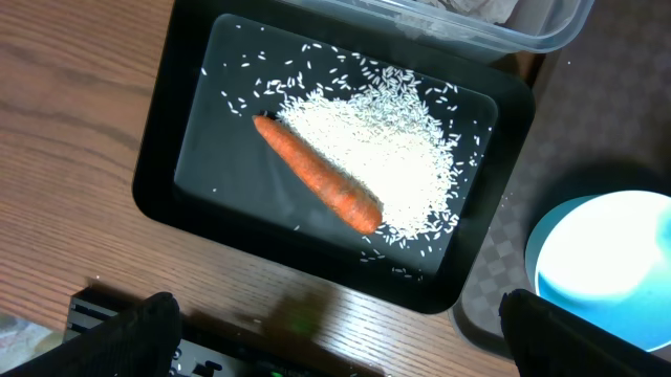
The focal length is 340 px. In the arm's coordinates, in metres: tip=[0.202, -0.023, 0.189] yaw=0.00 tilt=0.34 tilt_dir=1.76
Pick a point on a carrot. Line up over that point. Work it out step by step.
Carrot: pixel (346, 198)
Going straight down, the gripper lands at: (351, 206)
Offset right in the image ~ -0.005 m
Offset up in the image ~ 0.006 m
Image right, in the arm's axes = (cos(yaw), sin(yaw)) = (cos(0.00), sin(0.00)) = (1.000, 0.000)
Image up, in the arm's axes = (-sin(yaw), cos(yaw)) = (0.000, 1.000)
Move = offset right * image right + offset up * image up = -0.005 * (1.000, 0.000) + 0.006 * (0.000, 1.000) = (-0.005, 0.006) m
Target = tip + move = (0.202, -0.023) + (-0.005, 0.006) = (0.197, -0.017) m
Distance to move = sqrt((-0.005)**2 + 0.006**2) = 0.008 m
Already lined up (within 0.02 m)? 0.008 < 0.02, so yes
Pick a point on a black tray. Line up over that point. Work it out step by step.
Black tray: pixel (178, 199)
Going straight down, the gripper lands at: (351, 206)
Offset right in the image ~ -0.156 m
Offset up in the image ~ -0.001 m
Image right, in the arm's axes = (cos(yaw), sin(yaw)) = (cos(0.00), sin(0.00)) = (1.000, 0.000)
Image up, in the arm's axes = (-sin(yaw), cos(yaw)) = (0.000, 1.000)
Move = offset right * image right + offset up * image up = -0.156 * (1.000, 0.000) + (-0.001) * (0.000, 1.000) = (-0.156, -0.001) m
Target = tip + move = (0.202, -0.023) + (-0.156, -0.001) = (0.046, -0.024) m
Distance to move = sqrt((-0.156)**2 + (-0.001)**2) = 0.156 m
Already lined up (within 0.02 m)? 0.156 >= 0.02, so no
